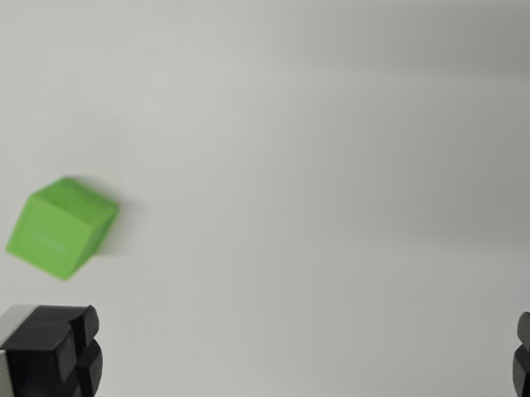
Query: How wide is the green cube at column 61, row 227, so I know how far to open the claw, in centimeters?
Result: 6.9 cm
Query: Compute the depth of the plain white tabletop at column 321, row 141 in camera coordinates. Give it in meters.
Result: 0.442 m
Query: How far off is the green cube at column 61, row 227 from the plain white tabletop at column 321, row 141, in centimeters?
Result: 21.6 cm
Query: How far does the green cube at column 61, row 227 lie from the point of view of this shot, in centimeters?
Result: 41.3 cm
